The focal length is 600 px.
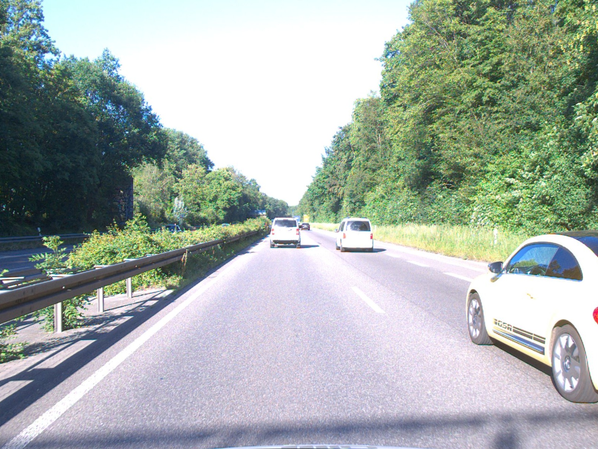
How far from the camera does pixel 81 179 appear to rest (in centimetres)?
4823

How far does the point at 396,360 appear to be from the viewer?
6870 mm

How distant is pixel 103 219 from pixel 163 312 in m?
56.2

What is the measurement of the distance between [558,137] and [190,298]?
1873 cm

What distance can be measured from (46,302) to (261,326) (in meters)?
3.03

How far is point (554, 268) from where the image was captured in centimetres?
622

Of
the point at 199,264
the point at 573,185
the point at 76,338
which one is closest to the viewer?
the point at 76,338

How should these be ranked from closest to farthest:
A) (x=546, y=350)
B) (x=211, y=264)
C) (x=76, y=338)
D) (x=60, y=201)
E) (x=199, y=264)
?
(x=546, y=350)
(x=76, y=338)
(x=199, y=264)
(x=211, y=264)
(x=60, y=201)

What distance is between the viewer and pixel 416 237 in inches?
1598

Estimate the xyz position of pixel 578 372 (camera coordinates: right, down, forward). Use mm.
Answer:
(2484, 1251, 5386)

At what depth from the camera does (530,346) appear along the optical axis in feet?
21.2

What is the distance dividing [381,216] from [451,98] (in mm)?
28915

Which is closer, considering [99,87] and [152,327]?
[152,327]

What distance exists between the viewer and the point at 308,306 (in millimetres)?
11249

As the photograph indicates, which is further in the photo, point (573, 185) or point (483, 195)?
point (483, 195)

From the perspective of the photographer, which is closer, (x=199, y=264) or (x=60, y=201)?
(x=199, y=264)

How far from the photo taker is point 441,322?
955cm

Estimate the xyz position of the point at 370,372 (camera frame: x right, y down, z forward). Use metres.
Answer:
(0.75, 1.48, 6.36)

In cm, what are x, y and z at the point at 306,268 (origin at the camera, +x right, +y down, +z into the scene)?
(25, 142, 2061)

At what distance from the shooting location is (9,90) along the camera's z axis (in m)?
32.9

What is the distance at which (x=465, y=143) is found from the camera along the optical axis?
36.6 meters

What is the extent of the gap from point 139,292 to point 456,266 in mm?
13248

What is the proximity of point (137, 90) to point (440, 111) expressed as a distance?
3308cm
